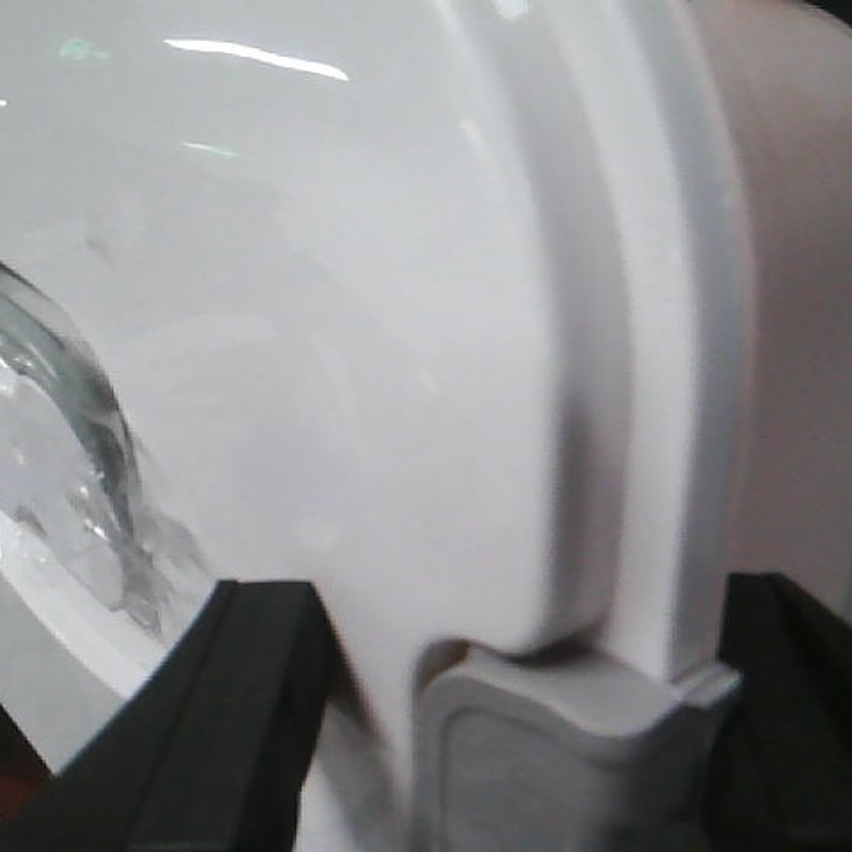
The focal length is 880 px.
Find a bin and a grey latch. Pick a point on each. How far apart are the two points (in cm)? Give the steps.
Bin: at (366, 267), depth ~ 8.8 cm
Grey latch: at (561, 744), depth ~ 8.3 cm
Gap in the image plane ~ 4.9 cm
Depth gap = 8.8 - 8.3 = 0.5 cm
Distance = sqrt(gap in the image plane**2 + depth gap**2) = sqrt(4.9**2 + 0.5**2) = 4.9 cm
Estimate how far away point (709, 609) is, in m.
0.09
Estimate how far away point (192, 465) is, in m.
0.12
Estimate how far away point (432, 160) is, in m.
0.08
